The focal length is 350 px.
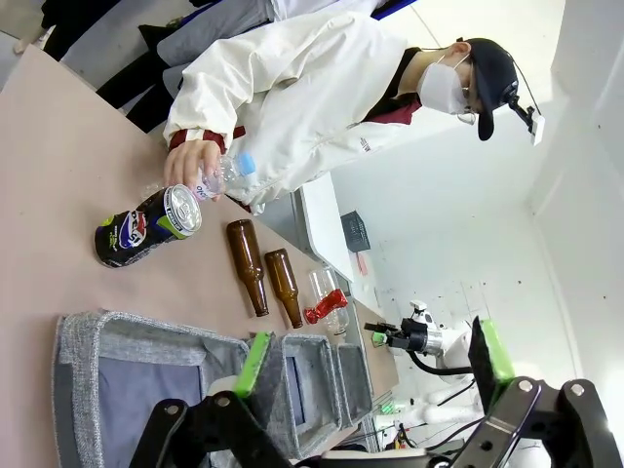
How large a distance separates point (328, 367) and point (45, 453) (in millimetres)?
649

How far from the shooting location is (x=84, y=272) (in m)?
0.34

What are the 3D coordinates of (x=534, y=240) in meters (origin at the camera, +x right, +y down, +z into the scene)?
(2.264, 0.010, 3.103)

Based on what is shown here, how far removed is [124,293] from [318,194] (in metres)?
1.22

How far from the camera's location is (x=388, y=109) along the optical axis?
29.77 inches

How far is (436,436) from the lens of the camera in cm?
195.2

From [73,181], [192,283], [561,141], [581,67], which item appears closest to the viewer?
[73,181]

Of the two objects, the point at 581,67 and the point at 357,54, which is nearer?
the point at 357,54

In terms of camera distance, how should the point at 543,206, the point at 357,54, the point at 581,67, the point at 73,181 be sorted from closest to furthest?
the point at 73,181 < the point at 357,54 < the point at 581,67 < the point at 543,206

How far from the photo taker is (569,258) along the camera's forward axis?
254.8 cm

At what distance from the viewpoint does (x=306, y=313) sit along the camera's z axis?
0.96 metres

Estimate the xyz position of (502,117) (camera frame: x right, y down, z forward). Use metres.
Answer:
(1.246, -0.797, 1.985)

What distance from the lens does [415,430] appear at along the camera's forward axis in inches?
78.89

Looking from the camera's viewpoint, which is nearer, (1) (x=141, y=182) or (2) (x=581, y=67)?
(1) (x=141, y=182)

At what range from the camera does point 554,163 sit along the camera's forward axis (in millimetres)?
2340

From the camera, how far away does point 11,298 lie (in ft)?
0.79

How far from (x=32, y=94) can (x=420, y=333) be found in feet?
3.22

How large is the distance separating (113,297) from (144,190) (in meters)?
0.18

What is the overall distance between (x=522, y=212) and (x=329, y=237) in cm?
272.3

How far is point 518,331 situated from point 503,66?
3094 mm

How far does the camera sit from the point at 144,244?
0.36m

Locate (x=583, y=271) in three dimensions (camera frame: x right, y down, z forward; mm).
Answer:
(2267, 269, 2326)

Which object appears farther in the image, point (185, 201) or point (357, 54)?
point (357, 54)
